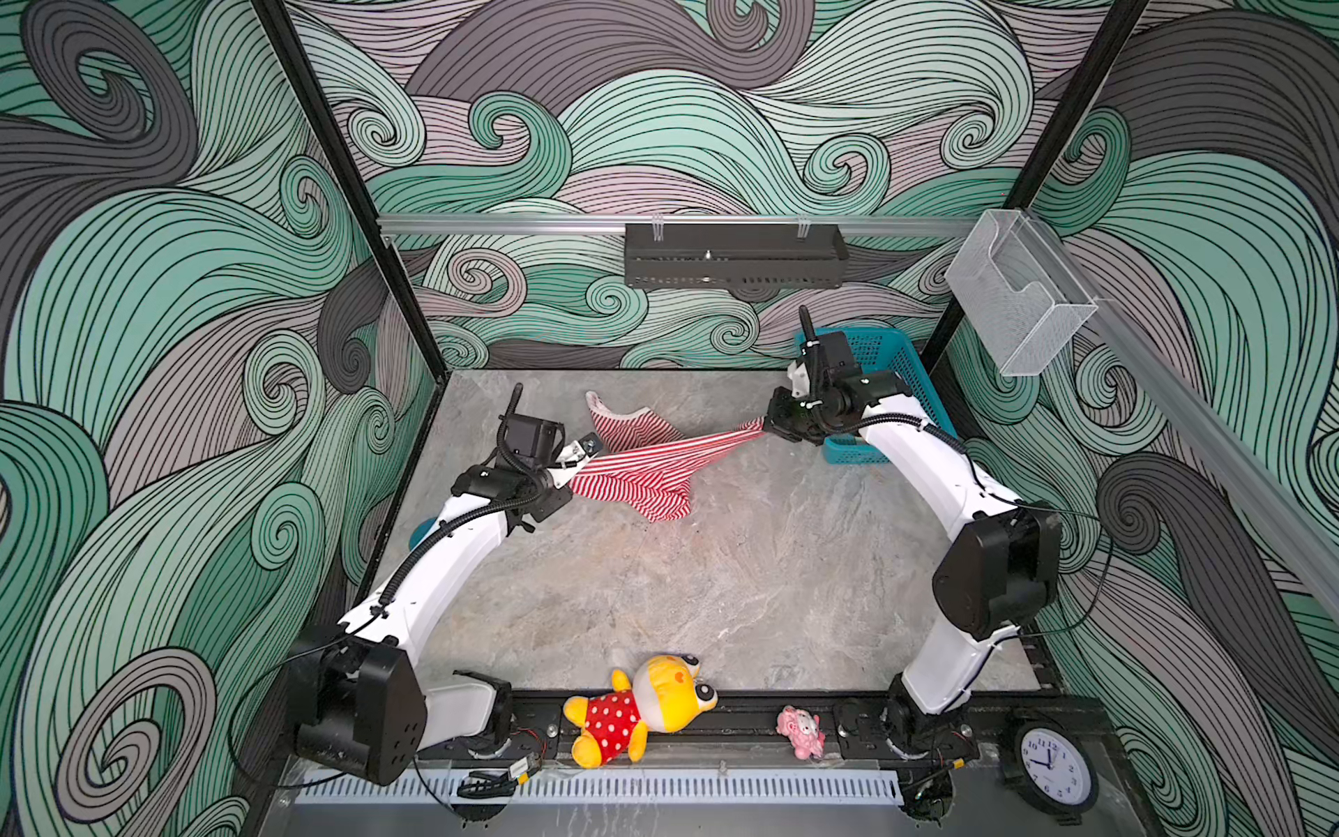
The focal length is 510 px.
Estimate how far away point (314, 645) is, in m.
0.40
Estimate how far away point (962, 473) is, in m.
0.52
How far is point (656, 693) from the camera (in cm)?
71.0
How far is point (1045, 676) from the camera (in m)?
0.82
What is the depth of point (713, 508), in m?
1.00
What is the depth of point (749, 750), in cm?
74.0
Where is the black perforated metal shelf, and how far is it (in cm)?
(803, 254), 97.0 cm
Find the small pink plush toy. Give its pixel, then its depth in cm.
(805, 732), 71.6 cm
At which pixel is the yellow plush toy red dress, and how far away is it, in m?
(665, 695), 0.712 m
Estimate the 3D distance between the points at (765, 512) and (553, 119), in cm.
79.9
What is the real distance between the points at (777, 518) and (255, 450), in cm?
85.4
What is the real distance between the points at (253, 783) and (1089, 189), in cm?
151.8
